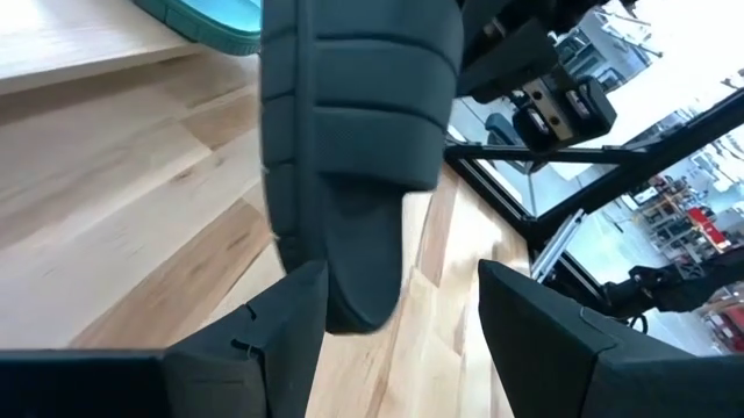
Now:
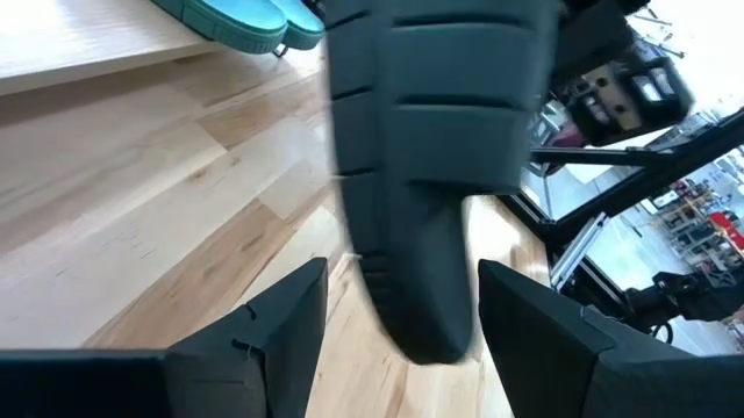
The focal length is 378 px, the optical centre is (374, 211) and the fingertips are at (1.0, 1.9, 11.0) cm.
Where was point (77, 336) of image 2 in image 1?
[66, 333]
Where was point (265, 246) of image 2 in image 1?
[250, 245]
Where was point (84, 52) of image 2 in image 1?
[69, 55]
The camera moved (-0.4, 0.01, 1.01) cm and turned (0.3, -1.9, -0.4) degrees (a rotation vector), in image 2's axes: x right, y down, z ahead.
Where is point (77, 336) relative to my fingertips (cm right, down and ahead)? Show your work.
Same point in image 1: (66, 333)
Lens distortion: small
Corrected for the turn = (66, 333) rotated by (-0.3, 1.9, 0.4) degrees = (85, 330)
Parallax in x = 85 - 77 = 8 px, too small to triangulate
Depth ≈ 18.4 cm
Right of the camera ≈ -14.7 cm
Down from the camera ≈ 6.2 cm
From the fingertips = (right, down, depth) - fingertips = (-14.7, 6.2, 18.4) - (1.0, 1.9, 11.0) = (-15.7, 4.3, 7.4) cm
Is that point where the fingertips would close? no
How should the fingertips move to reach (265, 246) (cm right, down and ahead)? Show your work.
Same point in image 1: (250, 245)
Lens distortion: small
Corrected for the turn = (250, 245) rotated by (-0.3, 1.9, 0.4) degrees = (263, 246)
Parallax in x = 263 - 265 = -2 px, too small to triangulate
Depth ≈ 28.9 cm
Right of the camera = (x - centre x) × depth / focal length = (265 - 374) × 28.9 / 378 = -8.3 cm
Down from the camera = (y - centre y) × depth / focal length = (246 - 211) × 28.9 / 378 = 2.7 cm
From the fingertips = (right, down, depth) - fingertips = (-8.3, 2.7, 28.9) - (1.0, 1.9, 11.0) = (-9.3, 0.8, 17.9) cm
Is that point where the fingertips would close? no
